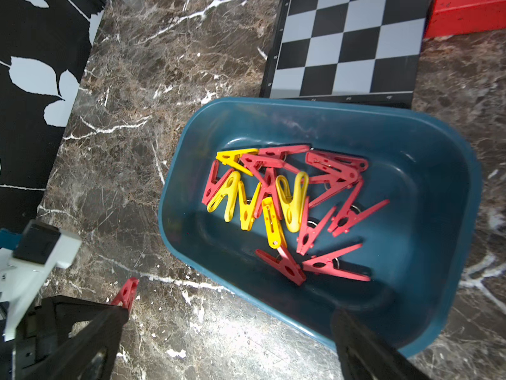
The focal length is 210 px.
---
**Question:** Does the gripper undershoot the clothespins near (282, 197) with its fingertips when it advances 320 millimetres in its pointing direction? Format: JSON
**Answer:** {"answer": false}

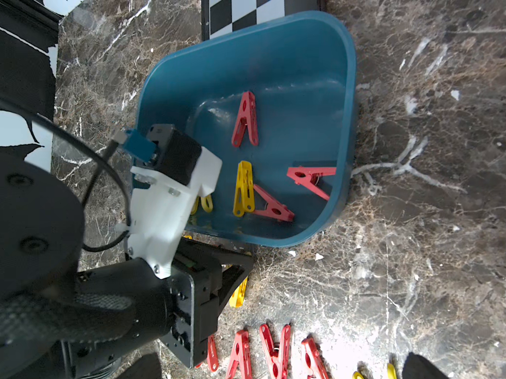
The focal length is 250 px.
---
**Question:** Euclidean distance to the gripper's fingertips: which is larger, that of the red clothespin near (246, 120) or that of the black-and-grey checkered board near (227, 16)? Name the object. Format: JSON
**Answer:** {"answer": "black-and-grey checkered board"}

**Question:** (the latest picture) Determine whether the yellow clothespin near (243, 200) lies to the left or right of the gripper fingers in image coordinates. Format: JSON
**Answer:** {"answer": "left"}

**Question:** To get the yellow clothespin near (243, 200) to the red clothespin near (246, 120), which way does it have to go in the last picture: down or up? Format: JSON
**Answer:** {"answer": "up"}

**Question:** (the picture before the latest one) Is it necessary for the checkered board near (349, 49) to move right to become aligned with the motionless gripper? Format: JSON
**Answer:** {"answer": false}

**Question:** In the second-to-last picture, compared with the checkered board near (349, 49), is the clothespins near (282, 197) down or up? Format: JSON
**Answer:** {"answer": "down"}

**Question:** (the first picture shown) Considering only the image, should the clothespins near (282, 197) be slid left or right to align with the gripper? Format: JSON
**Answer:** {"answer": "left"}

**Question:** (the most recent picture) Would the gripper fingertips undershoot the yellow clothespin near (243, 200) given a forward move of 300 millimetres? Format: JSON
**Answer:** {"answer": false}

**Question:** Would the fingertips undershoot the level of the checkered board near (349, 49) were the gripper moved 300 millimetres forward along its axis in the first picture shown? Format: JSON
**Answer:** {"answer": false}

